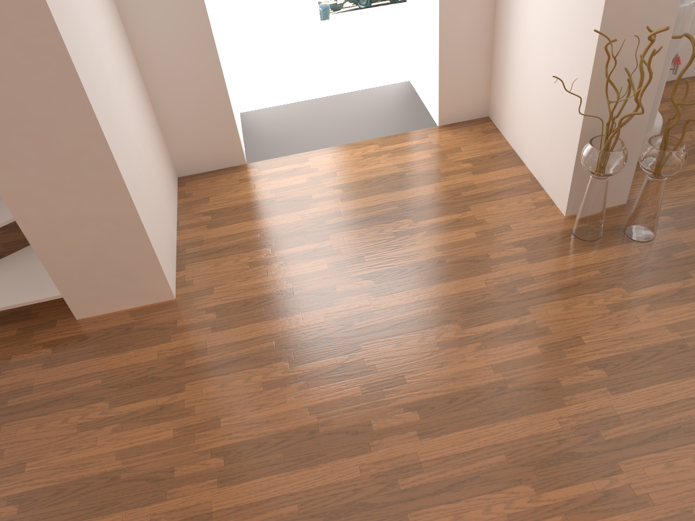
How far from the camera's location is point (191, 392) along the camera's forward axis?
2641 mm

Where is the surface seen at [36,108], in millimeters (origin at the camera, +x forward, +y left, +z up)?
(2298, 1186, 579)

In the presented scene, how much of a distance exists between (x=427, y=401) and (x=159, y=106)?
7.66ft

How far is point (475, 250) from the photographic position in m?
3.11

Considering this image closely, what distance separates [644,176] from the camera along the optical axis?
3419 mm

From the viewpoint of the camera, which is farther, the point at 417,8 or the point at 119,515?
the point at 417,8

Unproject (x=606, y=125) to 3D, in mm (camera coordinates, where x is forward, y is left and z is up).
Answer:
(2724, -1172, 610)

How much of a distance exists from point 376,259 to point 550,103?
121 cm

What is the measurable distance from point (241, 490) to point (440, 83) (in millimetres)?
2702

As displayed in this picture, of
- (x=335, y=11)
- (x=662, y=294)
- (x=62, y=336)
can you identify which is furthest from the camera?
(x=335, y=11)

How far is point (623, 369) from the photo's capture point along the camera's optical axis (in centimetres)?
250

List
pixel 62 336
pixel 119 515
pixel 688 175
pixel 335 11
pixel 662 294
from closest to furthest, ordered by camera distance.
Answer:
pixel 119 515 < pixel 662 294 < pixel 62 336 < pixel 688 175 < pixel 335 11

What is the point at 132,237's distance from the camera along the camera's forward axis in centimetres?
278

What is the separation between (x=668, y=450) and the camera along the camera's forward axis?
7.31 feet

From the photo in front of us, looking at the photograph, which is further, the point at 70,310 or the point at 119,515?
the point at 70,310

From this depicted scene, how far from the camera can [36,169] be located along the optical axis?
2.46 metres

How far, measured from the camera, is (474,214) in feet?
10.9

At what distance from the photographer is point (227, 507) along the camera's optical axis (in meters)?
2.24

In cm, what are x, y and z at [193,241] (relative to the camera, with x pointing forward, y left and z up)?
(340, 87, 11)

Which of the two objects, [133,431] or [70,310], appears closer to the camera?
[133,431]

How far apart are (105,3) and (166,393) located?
74.4 inches

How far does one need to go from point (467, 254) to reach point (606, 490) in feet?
4.31

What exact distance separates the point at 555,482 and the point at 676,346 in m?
0.87
